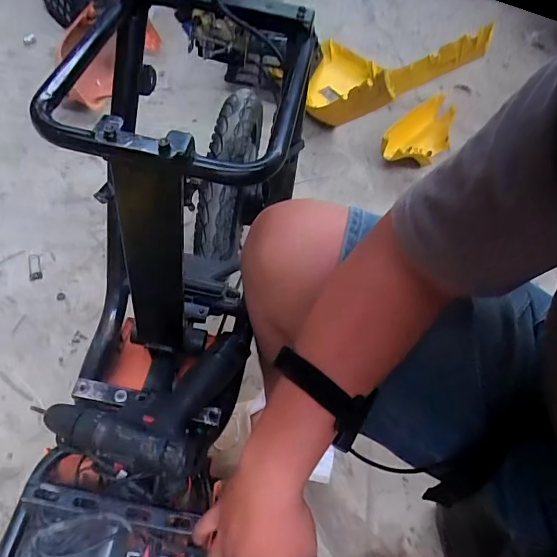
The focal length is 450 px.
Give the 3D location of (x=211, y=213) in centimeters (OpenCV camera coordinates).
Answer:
(-11.0, -10.7, 73.5)

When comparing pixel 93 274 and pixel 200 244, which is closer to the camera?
pixel 200 244

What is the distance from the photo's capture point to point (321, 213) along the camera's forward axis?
49.1 cm

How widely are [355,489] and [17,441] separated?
61.8 cm

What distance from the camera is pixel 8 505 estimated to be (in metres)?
0.761

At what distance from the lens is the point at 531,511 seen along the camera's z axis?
0.412 metres

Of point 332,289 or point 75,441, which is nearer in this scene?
point 332,289

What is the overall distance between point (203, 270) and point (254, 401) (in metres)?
0.267

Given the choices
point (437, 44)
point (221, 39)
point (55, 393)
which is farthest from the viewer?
point (437, 44)

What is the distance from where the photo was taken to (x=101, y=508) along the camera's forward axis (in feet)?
1.668

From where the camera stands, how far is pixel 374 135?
4.785ft

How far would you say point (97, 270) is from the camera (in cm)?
100.9

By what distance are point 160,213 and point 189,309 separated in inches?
6.43

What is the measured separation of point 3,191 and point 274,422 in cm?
111.2

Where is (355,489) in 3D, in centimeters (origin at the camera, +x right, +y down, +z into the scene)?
(14.2, 39.1, 82.9)

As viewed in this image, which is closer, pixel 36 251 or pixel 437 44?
pixel 36 251

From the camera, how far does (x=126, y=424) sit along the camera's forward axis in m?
0.518

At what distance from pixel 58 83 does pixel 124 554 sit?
506 mm

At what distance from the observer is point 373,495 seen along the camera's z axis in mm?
804

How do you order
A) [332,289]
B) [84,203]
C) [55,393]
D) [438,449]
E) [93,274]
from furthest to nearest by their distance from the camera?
1. [84,203]
2. [93,274]
3. [55,393]
4. [438,449]
5. [332,289]

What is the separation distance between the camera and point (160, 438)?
49.9cm

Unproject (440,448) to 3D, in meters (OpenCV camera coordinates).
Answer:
(0.169, 0.177, 0.467)

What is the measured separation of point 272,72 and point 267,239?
1.161 metres
